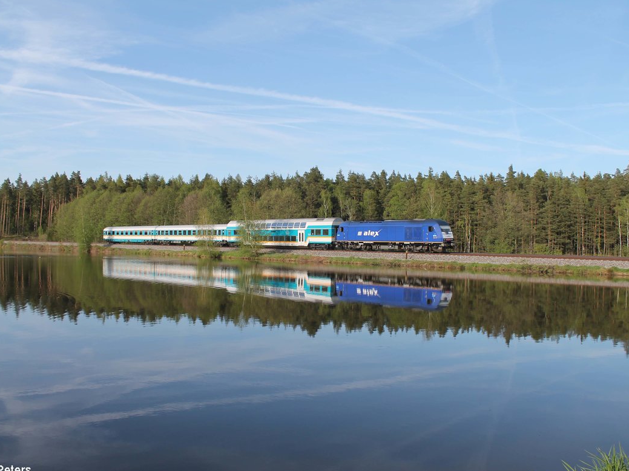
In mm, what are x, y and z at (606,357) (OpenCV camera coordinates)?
(8470, 3544, 14924)

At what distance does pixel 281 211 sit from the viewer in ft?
256

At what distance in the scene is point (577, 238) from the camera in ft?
194

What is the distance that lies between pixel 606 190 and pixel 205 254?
158 ft

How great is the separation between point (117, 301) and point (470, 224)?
50359 mm

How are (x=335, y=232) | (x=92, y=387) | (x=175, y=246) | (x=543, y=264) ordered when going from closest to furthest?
(x=92, y=387), (x=543, y=264), (x=335, y=232), (x=175, y=246)

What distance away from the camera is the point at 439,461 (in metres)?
8.12

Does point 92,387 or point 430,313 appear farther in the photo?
point 430,313

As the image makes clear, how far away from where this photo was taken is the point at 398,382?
482 inches

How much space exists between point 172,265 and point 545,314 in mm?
36436

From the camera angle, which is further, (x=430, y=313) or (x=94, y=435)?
(x=430, y=313)

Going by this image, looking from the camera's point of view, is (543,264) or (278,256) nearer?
(543,264)

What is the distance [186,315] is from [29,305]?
779cm

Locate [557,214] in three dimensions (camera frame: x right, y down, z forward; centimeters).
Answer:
(2700, -227, 5735)

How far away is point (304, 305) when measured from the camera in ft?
80.4

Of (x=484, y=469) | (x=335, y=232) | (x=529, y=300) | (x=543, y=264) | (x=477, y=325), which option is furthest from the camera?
(x=335, y=232)

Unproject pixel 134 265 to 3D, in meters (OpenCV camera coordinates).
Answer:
(-17.18, 2.85, 50.52)

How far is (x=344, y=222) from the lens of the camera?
54691 mm

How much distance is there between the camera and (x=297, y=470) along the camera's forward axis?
7.74 metres

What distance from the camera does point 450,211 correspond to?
67.4m

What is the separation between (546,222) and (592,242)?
7535 mm

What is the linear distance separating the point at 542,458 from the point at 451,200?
61.4 m

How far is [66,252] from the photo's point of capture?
7893 centimetres
